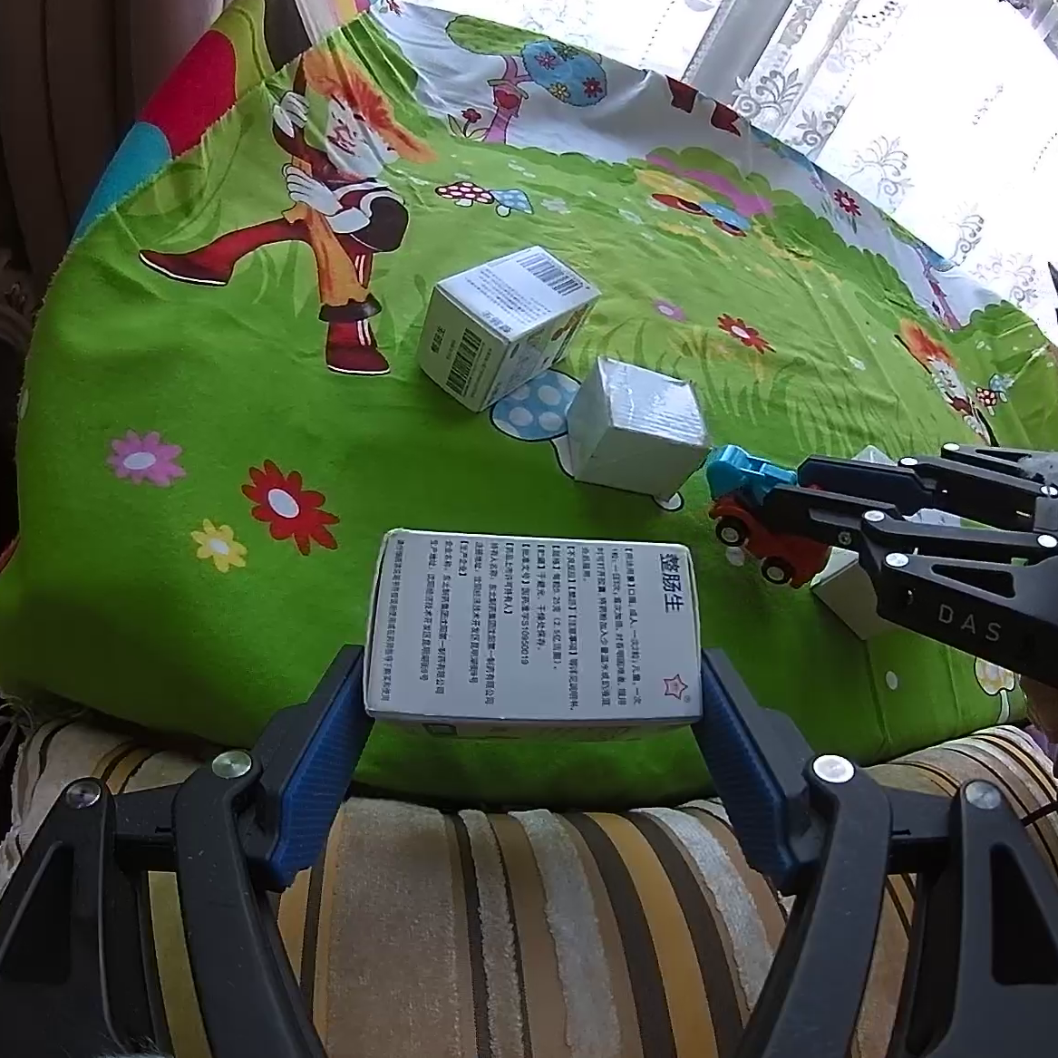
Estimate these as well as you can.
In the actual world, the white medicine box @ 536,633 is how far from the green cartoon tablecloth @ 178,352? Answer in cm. About 15.0 centimetres
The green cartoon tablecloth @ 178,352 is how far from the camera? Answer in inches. About 6.1 inches
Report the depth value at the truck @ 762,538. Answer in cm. About 20.9 centimetres
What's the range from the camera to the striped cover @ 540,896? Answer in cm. About 11.1 centimetres
